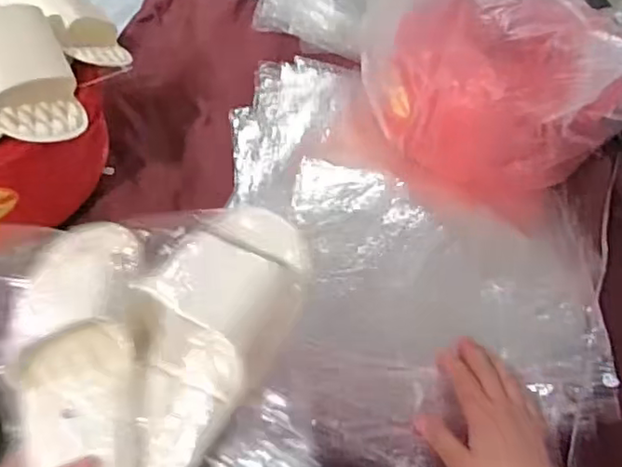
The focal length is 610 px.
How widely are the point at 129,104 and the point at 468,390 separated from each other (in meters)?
0.554

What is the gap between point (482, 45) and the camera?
662mm

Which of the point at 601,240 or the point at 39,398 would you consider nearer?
the point at 39,398

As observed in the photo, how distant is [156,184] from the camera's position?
716 mm

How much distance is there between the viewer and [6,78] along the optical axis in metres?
0.535

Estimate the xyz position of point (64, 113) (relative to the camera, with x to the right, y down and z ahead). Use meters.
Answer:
(-0.236, -0.115, 0.575)

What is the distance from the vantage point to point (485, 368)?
1.845ft

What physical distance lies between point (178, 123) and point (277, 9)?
23.9cm

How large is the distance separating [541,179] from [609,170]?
0.500 feet

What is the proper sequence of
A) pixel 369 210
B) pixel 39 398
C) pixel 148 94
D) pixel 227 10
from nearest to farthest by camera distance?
pixel 39 398 → pixel 369 210 → pixel 148 94 → pixel 227 10

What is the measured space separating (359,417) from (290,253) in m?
0.186

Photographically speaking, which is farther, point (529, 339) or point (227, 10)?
point (227, 10)

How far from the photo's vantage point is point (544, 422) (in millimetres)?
561

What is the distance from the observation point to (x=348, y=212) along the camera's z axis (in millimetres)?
650

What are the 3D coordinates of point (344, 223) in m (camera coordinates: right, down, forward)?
(0.035, -0.011, 0.643)

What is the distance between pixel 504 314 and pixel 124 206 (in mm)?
428

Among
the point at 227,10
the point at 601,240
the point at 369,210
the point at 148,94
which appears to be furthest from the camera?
the point at 227,10

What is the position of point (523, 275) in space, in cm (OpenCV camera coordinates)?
(21.8, 4.3, 63.4)

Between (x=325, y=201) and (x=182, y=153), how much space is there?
0.210m

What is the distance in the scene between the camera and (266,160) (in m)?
0.706

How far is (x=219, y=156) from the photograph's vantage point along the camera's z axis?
75.0cm

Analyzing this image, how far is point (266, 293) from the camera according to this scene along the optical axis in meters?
0.436
